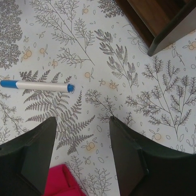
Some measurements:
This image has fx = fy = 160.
Operator: Determine the axial distance between the fingertips and the blue pen located at [37, 85]. Use m. Answer in JSON.
Robot: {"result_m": 0.098}
Operator: Which direction and how far sideways to align the fingertips with the blue pen located at [37, 85] in m? Answer in JSON. Count left as positive.
Robot: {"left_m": 0.073}
